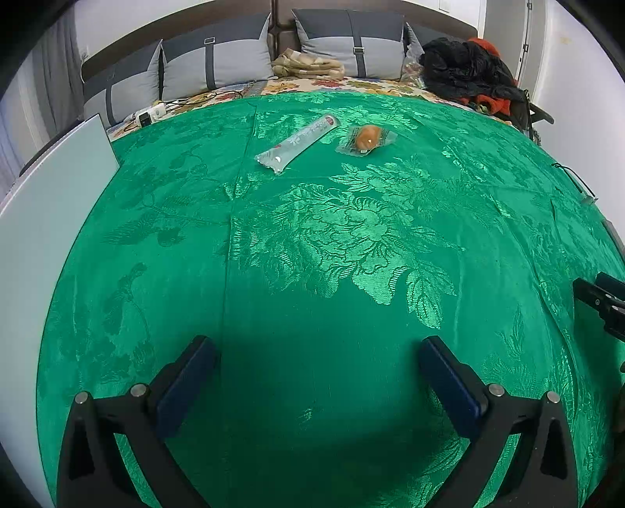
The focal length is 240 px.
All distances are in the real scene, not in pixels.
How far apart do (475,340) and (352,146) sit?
0.22 meters

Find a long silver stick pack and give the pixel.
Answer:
(297, 143)

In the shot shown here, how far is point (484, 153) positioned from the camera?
0.862ft

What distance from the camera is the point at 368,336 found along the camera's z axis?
0.12m

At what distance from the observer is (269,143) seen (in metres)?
0.24

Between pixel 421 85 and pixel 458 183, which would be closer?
pixel 458 183

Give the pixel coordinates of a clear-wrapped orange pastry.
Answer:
(367, 139)

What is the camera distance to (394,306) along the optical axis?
0.419 feet

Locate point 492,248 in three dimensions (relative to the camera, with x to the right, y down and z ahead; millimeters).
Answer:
(141, -16, 153)

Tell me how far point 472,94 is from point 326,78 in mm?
693

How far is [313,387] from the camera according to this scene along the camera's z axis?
103 mm

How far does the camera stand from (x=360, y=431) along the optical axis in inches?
3.55

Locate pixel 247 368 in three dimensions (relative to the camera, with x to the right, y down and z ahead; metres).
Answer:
(-0.033, 0.049, 0.108)

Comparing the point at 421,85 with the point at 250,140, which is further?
the point at 421,85

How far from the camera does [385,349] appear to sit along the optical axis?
11.4 centimetres

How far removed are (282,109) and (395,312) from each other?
0.36 m

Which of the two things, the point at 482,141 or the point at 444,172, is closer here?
the point at 444,172

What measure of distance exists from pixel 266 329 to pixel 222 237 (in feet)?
0.25

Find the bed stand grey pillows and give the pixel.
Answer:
(219, 59)

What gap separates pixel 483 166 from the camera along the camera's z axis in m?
0.23
